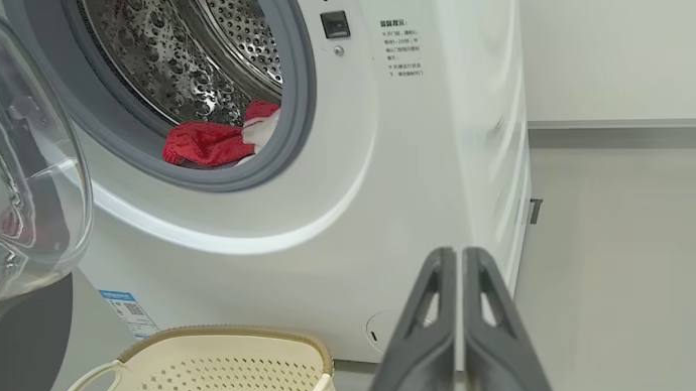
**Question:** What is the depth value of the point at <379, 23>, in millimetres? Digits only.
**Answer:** 359

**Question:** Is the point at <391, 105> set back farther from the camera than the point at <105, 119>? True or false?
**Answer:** False.

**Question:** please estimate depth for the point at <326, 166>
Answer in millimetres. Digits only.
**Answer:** 438

